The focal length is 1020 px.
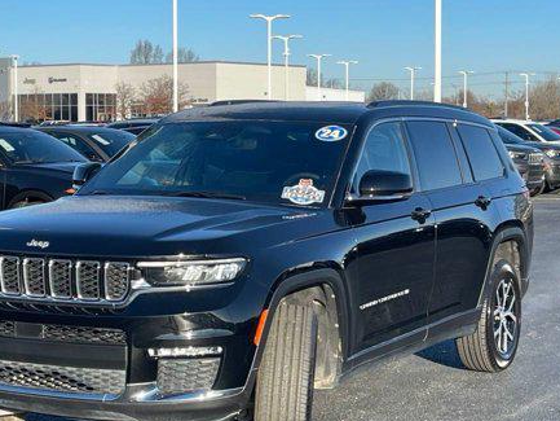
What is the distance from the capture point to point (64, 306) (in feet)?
14.4

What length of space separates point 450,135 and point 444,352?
1.69 metres

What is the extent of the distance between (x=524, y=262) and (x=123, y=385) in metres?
4.05

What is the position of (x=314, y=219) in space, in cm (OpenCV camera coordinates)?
(17, 4, 506)

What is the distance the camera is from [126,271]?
437 centimetres

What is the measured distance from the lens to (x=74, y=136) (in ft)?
59.7

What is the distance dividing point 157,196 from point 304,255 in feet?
3.75

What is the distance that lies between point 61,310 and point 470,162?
3447mm

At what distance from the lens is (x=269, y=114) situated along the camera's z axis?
601 centimetres

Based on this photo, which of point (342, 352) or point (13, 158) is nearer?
point (342, 352)

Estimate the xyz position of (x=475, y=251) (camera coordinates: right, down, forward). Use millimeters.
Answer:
(1249, 264, 6612)

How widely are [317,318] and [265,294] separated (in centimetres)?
40

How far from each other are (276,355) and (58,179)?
8714mm

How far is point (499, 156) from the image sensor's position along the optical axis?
7.52 meters

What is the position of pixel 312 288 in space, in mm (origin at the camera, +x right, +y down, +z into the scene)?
(154, 370, 4908)

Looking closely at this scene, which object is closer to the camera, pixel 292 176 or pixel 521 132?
pixel 292 176

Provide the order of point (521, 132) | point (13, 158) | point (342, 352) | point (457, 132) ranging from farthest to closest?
point (521, 132), point (13, 158), point (457, 132), point (342, 352)

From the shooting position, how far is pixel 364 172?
5.57 metres

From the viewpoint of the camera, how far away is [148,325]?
428 cm

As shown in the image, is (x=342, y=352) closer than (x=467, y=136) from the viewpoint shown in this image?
Yes

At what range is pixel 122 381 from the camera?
4.31m

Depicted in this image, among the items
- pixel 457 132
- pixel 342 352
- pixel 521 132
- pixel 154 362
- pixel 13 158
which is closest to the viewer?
pixel 154 362

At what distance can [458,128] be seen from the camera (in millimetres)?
6945
